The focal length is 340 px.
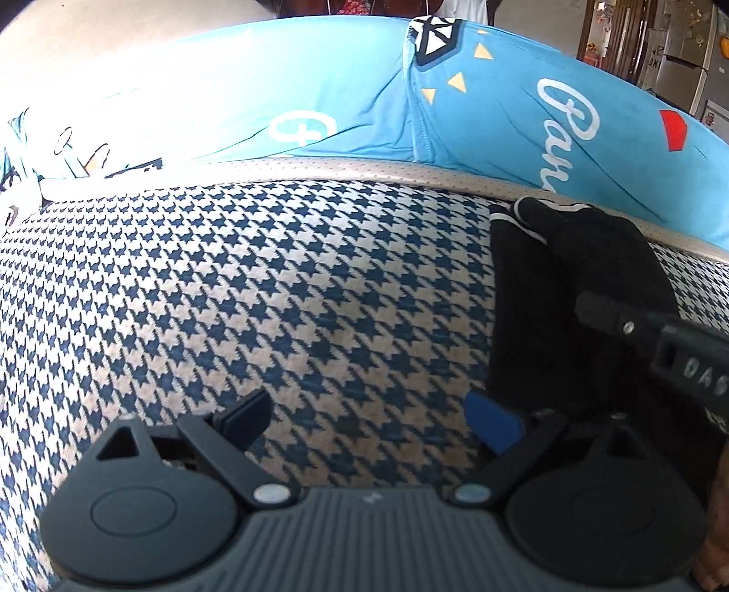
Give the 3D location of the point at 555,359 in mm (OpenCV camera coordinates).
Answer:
(117, 29, 194)

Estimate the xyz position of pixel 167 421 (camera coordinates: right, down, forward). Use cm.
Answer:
(-12.4, 6.5, 17.2)

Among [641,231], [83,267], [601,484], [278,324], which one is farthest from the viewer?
[641,231]

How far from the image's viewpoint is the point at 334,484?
0.16m

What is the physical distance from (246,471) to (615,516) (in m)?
0.08

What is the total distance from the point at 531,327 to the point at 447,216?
128 mm

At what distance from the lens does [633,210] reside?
316 millimetres

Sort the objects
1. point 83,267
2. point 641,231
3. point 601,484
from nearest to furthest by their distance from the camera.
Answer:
point 601,484 → point 83,267 → point 641,231

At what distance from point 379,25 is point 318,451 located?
0.37 meters

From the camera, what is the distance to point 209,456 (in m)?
0.07

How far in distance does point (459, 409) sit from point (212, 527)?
0.531 feet

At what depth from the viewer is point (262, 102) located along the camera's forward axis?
0.30 metres

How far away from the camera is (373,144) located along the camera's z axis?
12.55 inches

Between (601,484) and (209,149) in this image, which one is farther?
(209,149)

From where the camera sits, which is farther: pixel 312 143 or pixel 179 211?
pixel 312 143

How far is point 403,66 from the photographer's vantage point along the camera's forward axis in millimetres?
270

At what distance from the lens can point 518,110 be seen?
28.0cm

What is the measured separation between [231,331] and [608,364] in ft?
0.82

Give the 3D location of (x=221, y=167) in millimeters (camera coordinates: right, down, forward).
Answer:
(-169, -164, 328)

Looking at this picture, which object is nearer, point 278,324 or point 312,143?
point 278,324

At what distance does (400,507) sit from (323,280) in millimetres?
196

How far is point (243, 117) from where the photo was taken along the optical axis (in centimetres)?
30.9

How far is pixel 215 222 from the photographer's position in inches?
10.90
